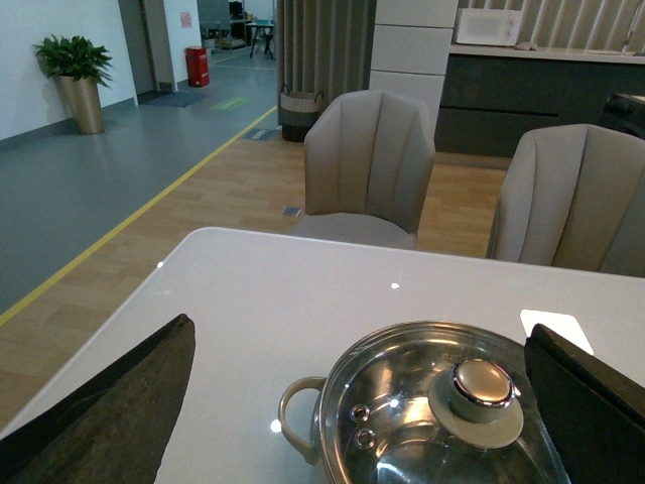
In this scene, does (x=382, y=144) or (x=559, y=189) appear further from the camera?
(x=382, y=144)

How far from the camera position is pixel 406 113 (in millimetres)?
1409

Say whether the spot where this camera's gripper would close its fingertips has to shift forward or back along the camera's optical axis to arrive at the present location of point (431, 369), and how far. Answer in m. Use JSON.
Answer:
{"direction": "forward", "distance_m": 0.304}

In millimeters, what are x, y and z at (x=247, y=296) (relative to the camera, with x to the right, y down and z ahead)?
(-126, 84, 683)

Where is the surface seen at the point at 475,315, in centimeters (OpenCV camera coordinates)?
(25.1, 11.1, 65.7)

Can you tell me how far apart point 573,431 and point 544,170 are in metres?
1.17

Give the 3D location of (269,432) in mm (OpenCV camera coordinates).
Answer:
(-61, 214, 466)

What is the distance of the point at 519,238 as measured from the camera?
112.4 centimetres

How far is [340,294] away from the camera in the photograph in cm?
69.3

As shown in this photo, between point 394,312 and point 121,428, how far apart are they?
2.012ft

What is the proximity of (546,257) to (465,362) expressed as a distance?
103.1 cm

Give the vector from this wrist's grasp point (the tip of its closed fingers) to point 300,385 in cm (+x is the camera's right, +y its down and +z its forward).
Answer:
(-2.9, 10.9, 27.8)

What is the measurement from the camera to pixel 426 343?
41.2 cm

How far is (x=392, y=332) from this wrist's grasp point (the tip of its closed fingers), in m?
0.32

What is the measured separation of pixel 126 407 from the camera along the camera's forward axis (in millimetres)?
71

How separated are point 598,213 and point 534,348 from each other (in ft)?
4.10

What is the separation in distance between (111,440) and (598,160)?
131.8 centimetres

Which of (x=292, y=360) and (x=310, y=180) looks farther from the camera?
(x=310, y=180)

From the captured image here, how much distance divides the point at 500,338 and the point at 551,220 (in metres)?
0.88

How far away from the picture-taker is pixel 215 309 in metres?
0.66

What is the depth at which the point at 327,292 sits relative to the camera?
0.70 meters

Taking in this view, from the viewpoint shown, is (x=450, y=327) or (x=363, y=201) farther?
(x=363, y=201)

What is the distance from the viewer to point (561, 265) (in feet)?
3.96

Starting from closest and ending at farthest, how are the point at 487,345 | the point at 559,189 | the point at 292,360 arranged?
the point at 487,345 < the point at 292,360 < the point at 559,189

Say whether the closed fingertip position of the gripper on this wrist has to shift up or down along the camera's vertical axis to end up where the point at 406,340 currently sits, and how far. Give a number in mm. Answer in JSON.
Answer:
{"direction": "down", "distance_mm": 73}

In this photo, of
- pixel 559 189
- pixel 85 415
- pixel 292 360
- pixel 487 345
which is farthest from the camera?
pixel 559 189

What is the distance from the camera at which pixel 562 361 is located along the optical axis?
0.09m
